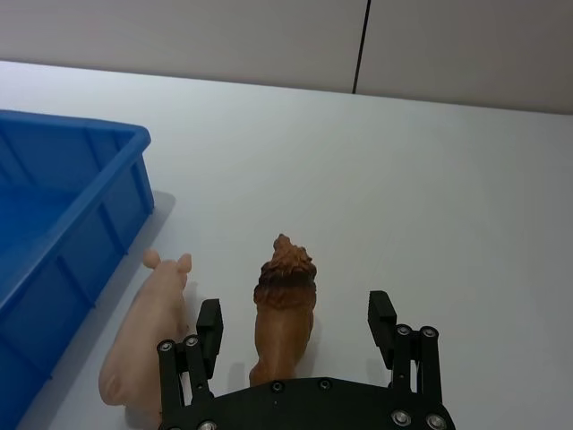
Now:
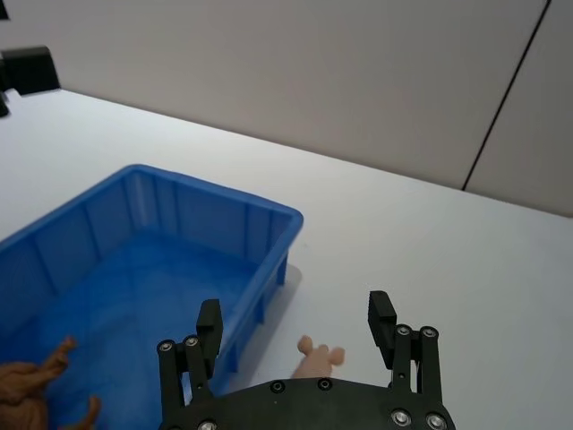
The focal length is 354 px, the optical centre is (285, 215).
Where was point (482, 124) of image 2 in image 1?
[355, 17]
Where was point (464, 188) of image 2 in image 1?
[354, 91]
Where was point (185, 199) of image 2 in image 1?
[16, 138]
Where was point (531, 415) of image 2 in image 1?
[399, 282]
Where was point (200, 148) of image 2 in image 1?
[61, 91]
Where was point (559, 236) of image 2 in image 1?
[440, 122]
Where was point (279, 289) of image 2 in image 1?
[149, 218]
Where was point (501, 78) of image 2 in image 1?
out of view
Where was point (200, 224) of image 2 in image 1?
[45, 165]
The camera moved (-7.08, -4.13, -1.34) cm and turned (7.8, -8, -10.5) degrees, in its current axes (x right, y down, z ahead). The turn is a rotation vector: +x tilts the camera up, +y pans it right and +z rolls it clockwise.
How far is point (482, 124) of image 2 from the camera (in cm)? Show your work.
Match in image 1: (355, 17)
Lens distortion: small
With the camera's turn undone = (355, 17) rotated by (-7.8, 8, 10.5) degrees = (432, 89)
Disparity in x = 432 - 482 = -50 px
Pixels from centre = 432 - 285 = 147 px
Depth = (focal length × move right - pixels from centre × move ahead) / disparity = (354 × (-7.08) - 147 × (-1.34)) / (-50) = (-2506.32 - (-196.98)) / (-50) = -2309.34 / (-50) = 46.2 cm
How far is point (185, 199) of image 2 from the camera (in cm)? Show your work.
Match in image 1: (16, 138)
Lens distortion: small
With the camera's turn undone = (16, 138) rotated by (-7.8, 8, 10.5) degrees = (104, 153)
Disparity in x = 104 - 185 = -81 px
Pixels from centre = 104 - 285 = -181 px
Depth = (focal length × move right - pixels from centre × move ahead) / disparity = (354 × (-7.08) - (-181) × (-1.34)) / (-81) = (-2506.32 - 242.54) / (-81) = -2748.86 / (-81) = 33.9 cm
